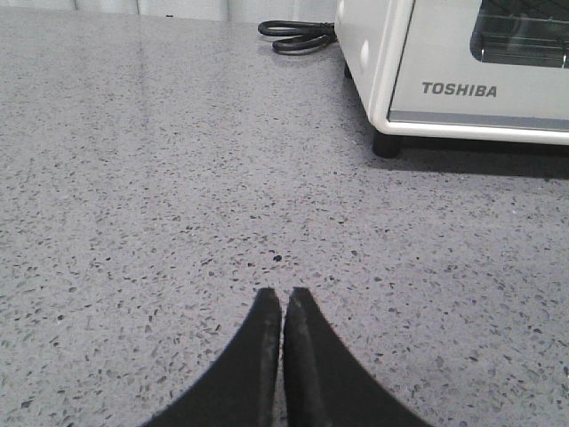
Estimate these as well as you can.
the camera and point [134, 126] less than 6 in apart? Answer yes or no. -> No
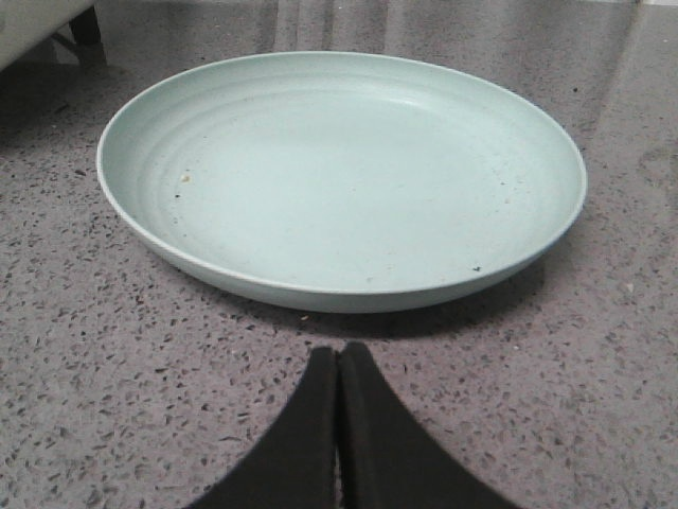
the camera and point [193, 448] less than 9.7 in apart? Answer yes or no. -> Yes
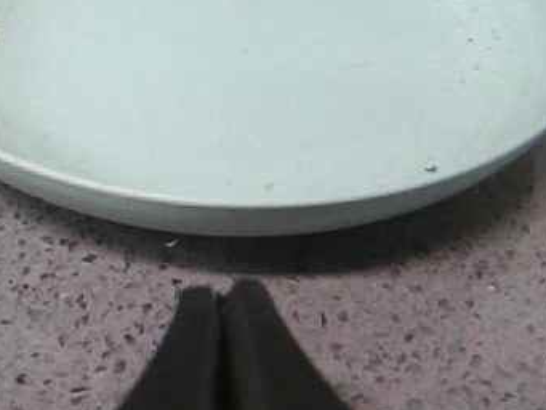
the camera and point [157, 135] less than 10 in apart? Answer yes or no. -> Yes
